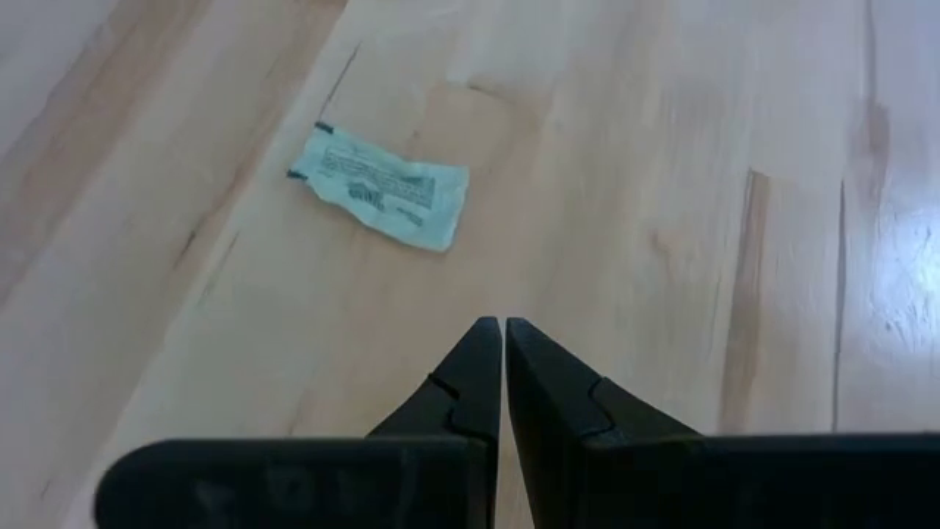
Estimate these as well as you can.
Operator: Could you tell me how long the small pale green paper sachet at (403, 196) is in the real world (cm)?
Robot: 5.7 centimeters
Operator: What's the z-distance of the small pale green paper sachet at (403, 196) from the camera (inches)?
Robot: 6.4 inches
